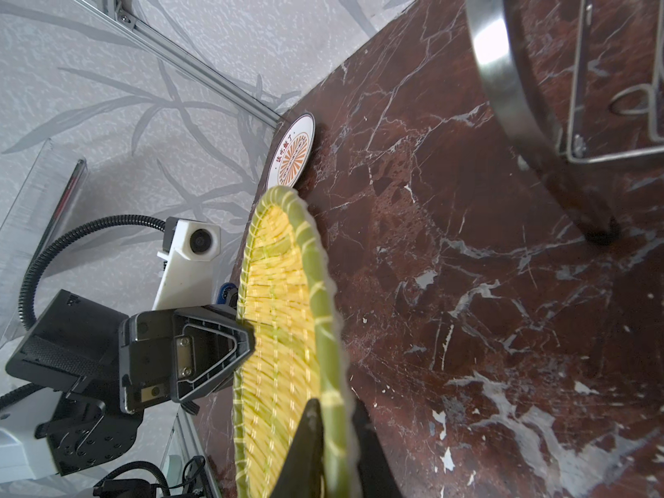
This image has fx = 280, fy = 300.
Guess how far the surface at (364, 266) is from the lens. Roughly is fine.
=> Depth: 0.32 metres.
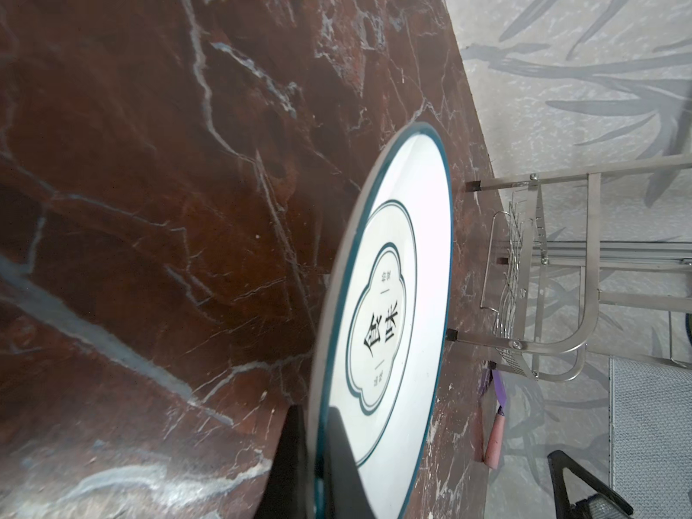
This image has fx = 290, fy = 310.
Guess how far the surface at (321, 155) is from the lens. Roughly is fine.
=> Depth: 0.19 metres.
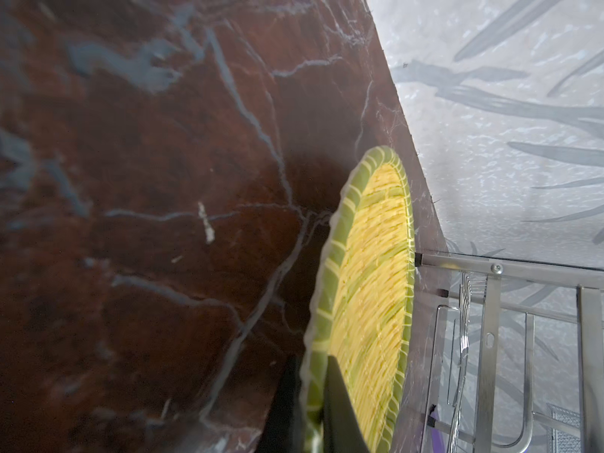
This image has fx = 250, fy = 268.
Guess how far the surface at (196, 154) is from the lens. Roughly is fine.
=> Depth: 0.08 metres.
